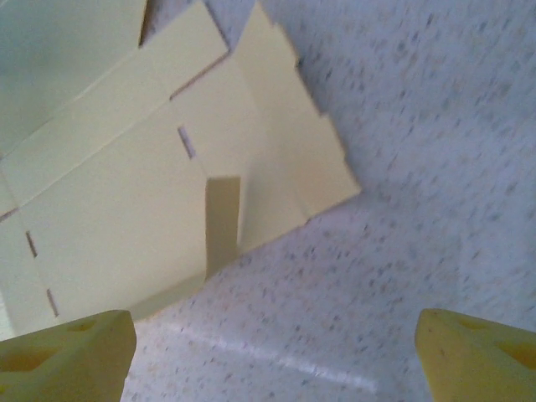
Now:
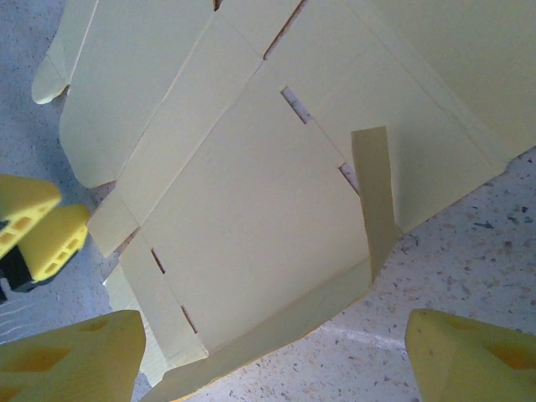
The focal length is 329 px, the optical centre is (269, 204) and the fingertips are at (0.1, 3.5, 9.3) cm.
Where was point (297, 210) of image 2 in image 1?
[169, 223]
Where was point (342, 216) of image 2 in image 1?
[202, 234]
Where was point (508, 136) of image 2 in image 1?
[312, 201]
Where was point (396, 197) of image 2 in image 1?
[241, 226]
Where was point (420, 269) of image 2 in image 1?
[249, 280]
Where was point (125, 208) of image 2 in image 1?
[5, 186]
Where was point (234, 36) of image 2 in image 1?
[149, 73]
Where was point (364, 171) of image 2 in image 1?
[213, 207]
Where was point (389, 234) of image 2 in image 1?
[229, 252]
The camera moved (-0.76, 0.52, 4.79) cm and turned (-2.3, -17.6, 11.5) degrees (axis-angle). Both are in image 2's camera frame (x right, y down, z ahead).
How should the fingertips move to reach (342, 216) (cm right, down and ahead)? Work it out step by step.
Same point in image 1: (202, 234)
Lens distortion: small
Without the rotation = (202, 234) rotated by (2.3, 17.6, -11.5) degrees = (309, 223)
Disparity in x = 309 - 342 = -33 px
Pixels from centre = 309 - 269 = 40 px
Depth = (focal length × move right - pixels from centre × move ahead) / disparity = (329 × (-0.76) - 40 × 4.79) / (-33) = (-250.04 - 191.6) / (-33) = -441.64 / (-33) = 13.4 cm
Right of the camera = (x - centre x) × depth / focal length = (342 - 269) × 13.4 / 329 = 3.0 cm
Down from the camera = (y - centre y) × depth / focal length = (216 - 204) × 13.4 / 329 = 0.5 cm
From the fingertips = (right, down, depth) - fingertips = (3.0, 0.5, 13.4) - (0.1, 3.5, 9.3) = (2.9, -3.0, 4.1) cm
If I closed now, would that point be between the fingertips? no
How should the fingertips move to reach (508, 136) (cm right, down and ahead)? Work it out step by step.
Same point in image 1: (312, 201)
Lens distortion: small
Without the rotation = (312, 201) rotated by (2.3, 17.6, -11.5) degrees = (419, 167)
Disparity in x = 419 - 508 = -89 px
Pixels from centre = 419 - 269 = 150 px
Depth = (focal length × move right - pixels from centre × move ahead) / disparity = (329 × (-0.76) - 150 × 4.79) / (-89) = (-250.04 - 718.5) / (-89) = -968.54 / (-89) = 10.9 cm
Right of the camera ≈ 8.1 cm
Down from the camera ≈ -2.3 cm
From the fingertips = (right, down, depth) - fingertips = (8.1, -2.3, 10.9) - (0.1, 3.5, 9.3) = (8.0, -5.8, 1.6) cm
If I closed now, would that point be between the fingertips? no
